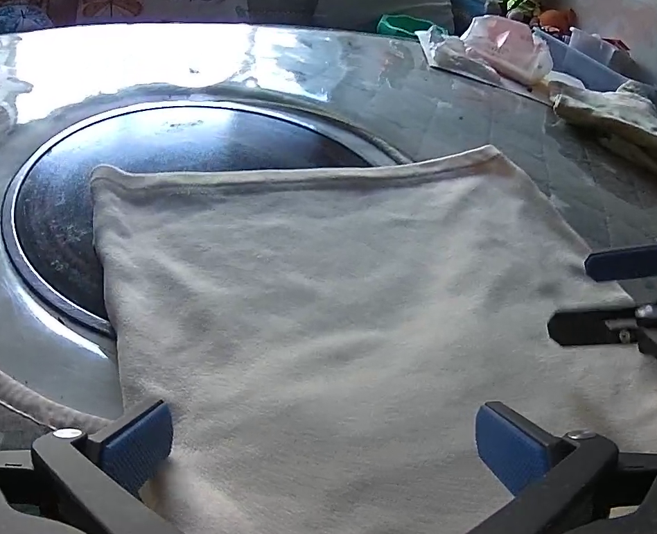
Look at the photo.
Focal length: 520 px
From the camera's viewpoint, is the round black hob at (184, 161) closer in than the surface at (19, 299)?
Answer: No.
